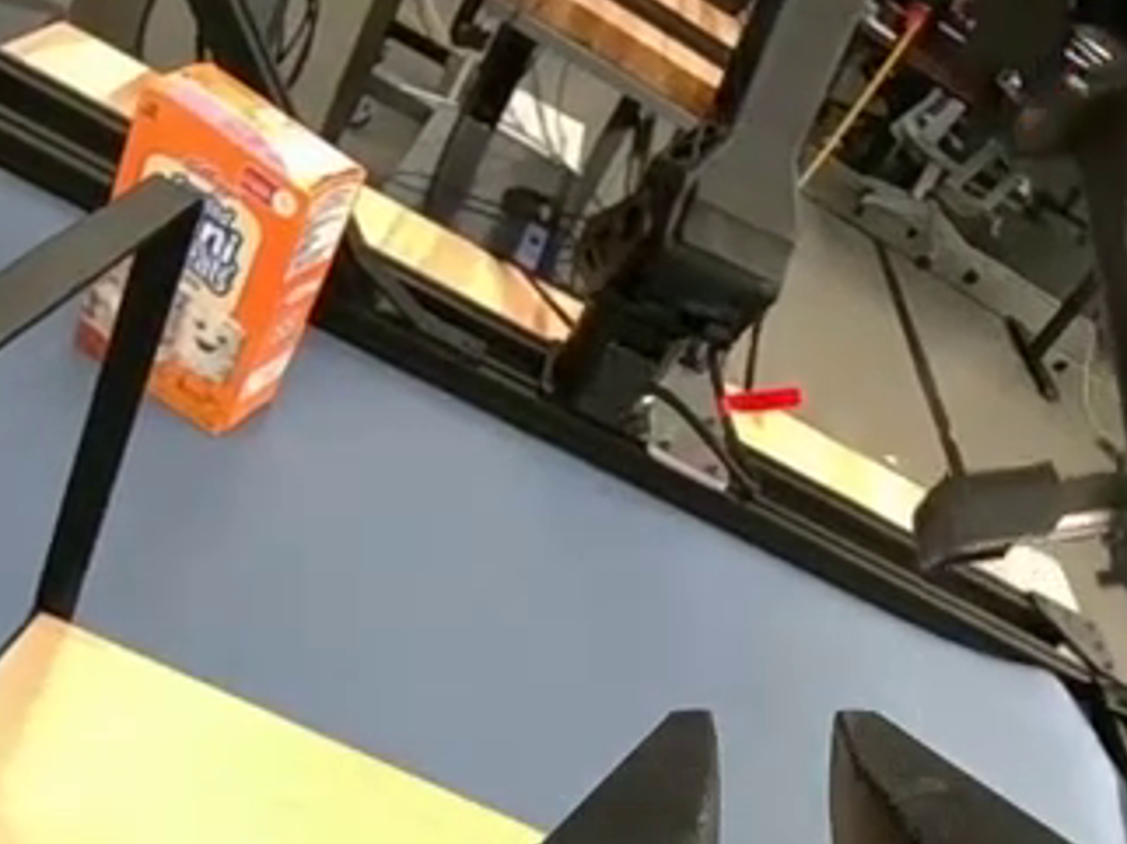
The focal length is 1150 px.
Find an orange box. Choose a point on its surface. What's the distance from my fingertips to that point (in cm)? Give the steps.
Where the fingertips would meet: at (803, 778), depth ≈ 10.9 cm
Orange box: at (218, 141), depth ≈ 41.9 cm
Forward = object depth − fingertip depth = 41.9 − 10.9 = 31.0 cm
Right of the fingertips ≈ -18.5 cm
Down from the fingertips ≈ -18.1 cm
Total distance = √(forward² + right² + down²) = √(31.0² + (-18.5)² + (-18.1)²) = 40.4 cm
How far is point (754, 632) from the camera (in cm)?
58.6
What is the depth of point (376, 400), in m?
0.561
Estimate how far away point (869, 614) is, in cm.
66.3
